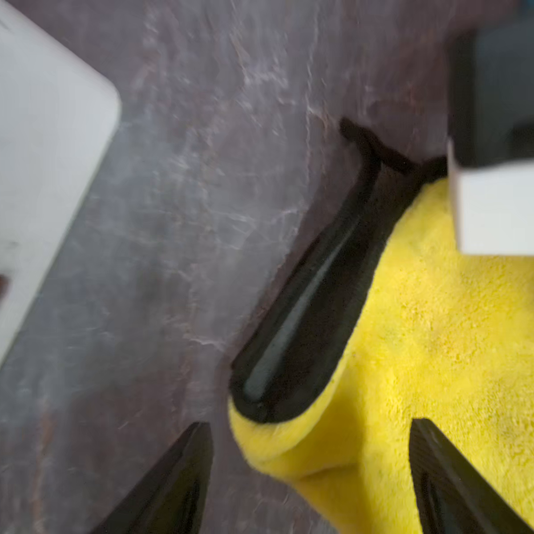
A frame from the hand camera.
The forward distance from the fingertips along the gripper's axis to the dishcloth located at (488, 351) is 4 cm.
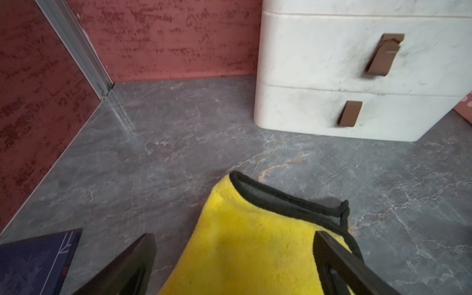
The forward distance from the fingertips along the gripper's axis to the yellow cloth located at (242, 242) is 4 cm.
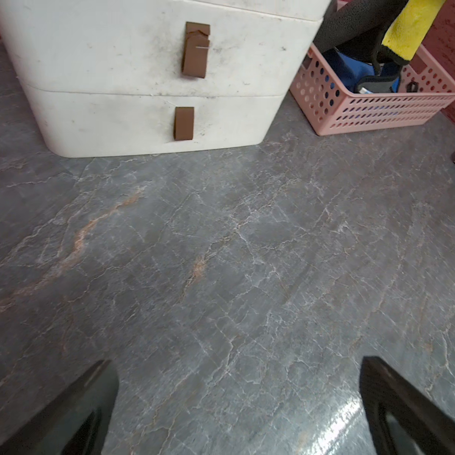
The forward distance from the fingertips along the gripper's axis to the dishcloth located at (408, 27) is 35 cm.
